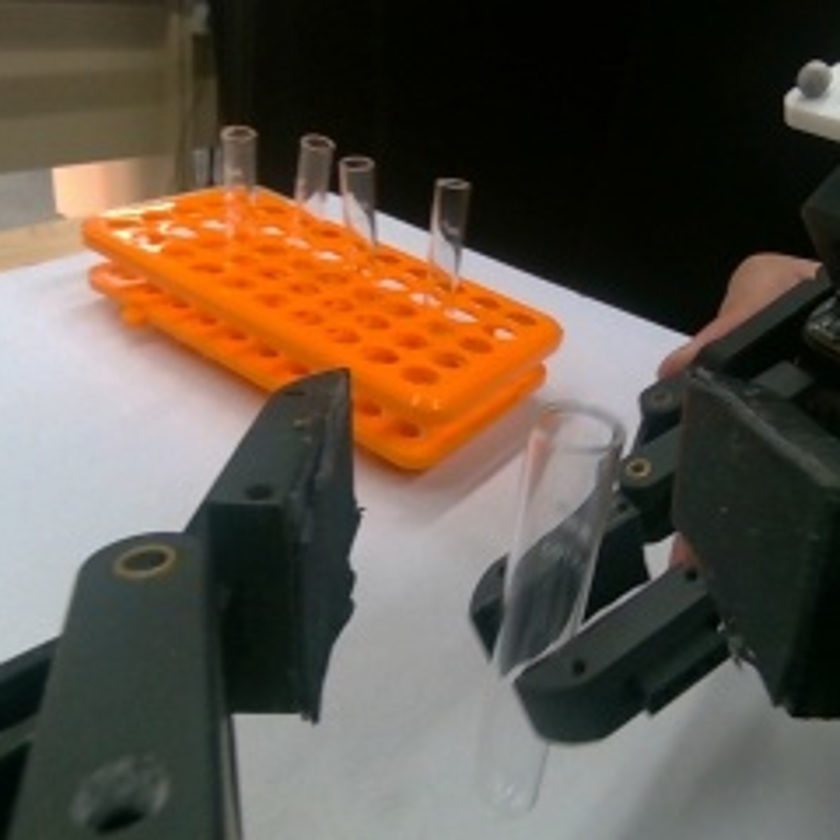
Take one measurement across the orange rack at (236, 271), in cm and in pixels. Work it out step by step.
Real span ≈ 24.6 cm
Edges: (93, 221), (509, 406)
Apparent span = √((509 - 93)² + (406 - 221)²) = 455 px
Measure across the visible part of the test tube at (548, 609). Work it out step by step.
Real span ≈ 1.3 cm
Edges: (505, 600), (577, 615)
Apparent span = √((577 - 505)² + (615 - 600)²) = 74 px
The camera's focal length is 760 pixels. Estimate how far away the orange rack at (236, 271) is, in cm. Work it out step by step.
Depth = focal length · real span / apparent span = 760 · 24.6 / 455 = 41.1 cm
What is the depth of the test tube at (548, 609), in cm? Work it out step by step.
Depth = focal length · real span / apparent span = 760 · 1.3 / 74 = 13.4 cm
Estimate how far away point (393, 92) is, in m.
1.337
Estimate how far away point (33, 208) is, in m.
2.161
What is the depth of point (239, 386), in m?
0.386
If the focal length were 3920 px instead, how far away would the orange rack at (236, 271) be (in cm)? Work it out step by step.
Depth = focal length · real span / apparent span = 3920 · 24.6 / 455 = 211.9 cm
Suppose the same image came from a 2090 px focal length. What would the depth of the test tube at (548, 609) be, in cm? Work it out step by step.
Depth = focal length · real span / apparent span = 2090 · 1.3 / 74 = 36.7 cm
